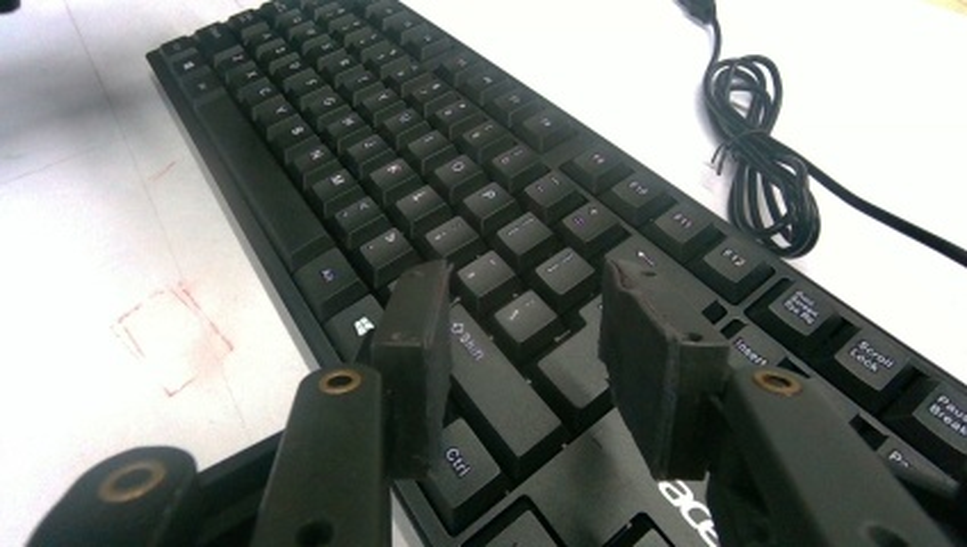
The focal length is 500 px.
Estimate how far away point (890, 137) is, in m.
0.21
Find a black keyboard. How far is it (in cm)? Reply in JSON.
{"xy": [393, 160], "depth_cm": 18.8}
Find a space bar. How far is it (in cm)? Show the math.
Pixel: (293, 229)
Endpoints: (243, 190), (280, 167)
Apparent size = sqrt((280 - 243)^2 + (190 - 167)^2) = 44 px
Real size: about 1.6 cm
Distance from the camera = focal length * real size / apparent size = 500 * 1.6 / 44 = 18.2 cm
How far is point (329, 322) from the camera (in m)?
0.15
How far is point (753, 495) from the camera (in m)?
0.06
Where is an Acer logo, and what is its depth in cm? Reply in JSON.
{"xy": [689, 507], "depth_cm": 11.2}
